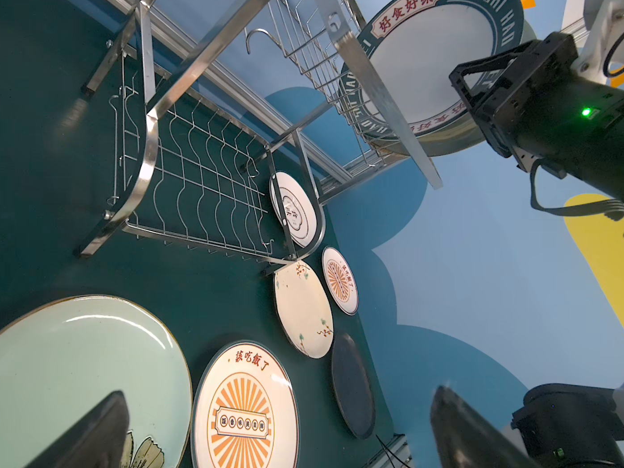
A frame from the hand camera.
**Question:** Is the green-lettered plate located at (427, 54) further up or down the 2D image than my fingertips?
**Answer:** up

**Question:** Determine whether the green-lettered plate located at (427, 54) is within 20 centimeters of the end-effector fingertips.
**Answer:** no

